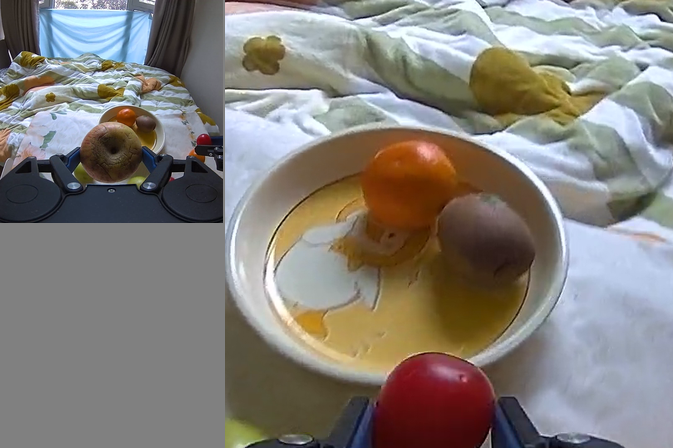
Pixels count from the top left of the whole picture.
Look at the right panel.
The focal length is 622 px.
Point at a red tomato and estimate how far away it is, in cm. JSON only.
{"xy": [434, 432], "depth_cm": 12.7}
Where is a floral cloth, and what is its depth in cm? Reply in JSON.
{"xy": [671, 337], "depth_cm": 34.6}
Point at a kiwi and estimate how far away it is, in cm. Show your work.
Position in the image: (486, 238)
Edge pixels: (447, 204), (520, 277)
Apparent span = √((520 - 447)² + (277 - 204)²) = 103 px
Physical span ≈ 5.9 cm
Depth = focal length × physical span / apparent span = 622 × 5.9 / 103 = 35.6 cm
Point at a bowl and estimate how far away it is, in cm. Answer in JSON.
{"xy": [256, 287], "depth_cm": 34.0}
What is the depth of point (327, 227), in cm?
38.5
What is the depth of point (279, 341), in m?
0.298
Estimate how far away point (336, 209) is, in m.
0.395
